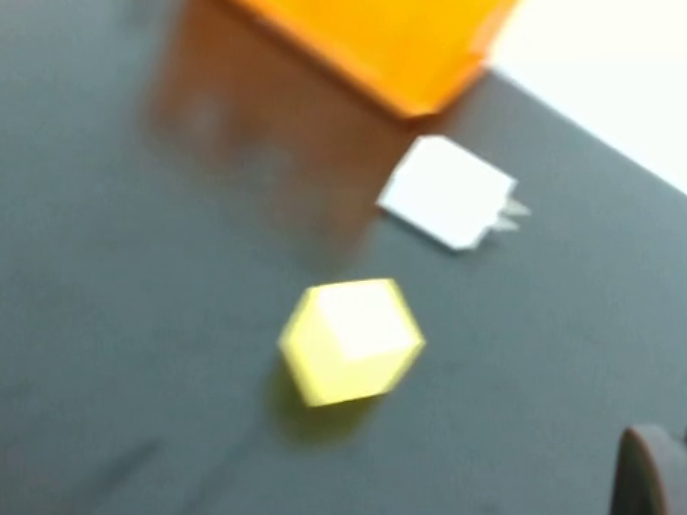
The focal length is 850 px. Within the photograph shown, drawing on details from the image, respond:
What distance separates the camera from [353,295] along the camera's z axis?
352 mm

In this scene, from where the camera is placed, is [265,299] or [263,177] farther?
[263,177]

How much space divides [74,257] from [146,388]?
6.9 cm

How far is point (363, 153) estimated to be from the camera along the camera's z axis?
19.30 inches

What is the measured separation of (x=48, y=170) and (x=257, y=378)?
0.137 m

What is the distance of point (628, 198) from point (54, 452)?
1.358 ft

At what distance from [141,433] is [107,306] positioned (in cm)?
6.0

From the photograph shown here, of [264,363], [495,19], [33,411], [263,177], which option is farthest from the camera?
[495,19]

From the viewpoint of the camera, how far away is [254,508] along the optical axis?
0.309 metres

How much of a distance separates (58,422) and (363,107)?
0.946 feet

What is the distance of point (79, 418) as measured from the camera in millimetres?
307

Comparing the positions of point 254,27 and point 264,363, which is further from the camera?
point 254,27

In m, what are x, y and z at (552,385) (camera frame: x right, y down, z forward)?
(0.101, 0.062, 0.417)

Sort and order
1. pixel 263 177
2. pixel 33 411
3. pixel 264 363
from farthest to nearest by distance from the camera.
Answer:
pixel 263 177 → pixel 264 363 → pixel 33 411

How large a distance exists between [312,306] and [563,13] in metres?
0.355

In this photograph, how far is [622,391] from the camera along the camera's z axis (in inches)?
17.13

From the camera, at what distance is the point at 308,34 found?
21.12 inches

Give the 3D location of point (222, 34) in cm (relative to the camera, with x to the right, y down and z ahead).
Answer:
(-7.3, -13.4, 51.7)

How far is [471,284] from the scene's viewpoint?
447 millimetres

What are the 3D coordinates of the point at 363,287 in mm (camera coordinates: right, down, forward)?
(8, 12, 357)

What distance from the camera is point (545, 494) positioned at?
36.7 centimetres

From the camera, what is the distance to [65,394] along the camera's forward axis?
12.25 inches

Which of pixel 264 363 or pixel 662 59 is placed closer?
pixel 264 363
